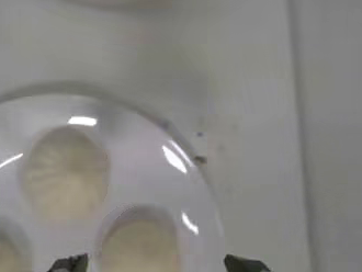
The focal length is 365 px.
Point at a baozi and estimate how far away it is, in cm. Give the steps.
Pixel: (139, 248)
Opposite edges: (100, 255), (179, 255)
Apparent size = 179 - 100 = 79 px
Real size ~ 8.4 cm
Distance = focal length * real size / apparent size = 365 * 8.4 / 79 = 38.8 cm
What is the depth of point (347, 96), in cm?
45.2
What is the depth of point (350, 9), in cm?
44.4
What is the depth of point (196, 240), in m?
0.388
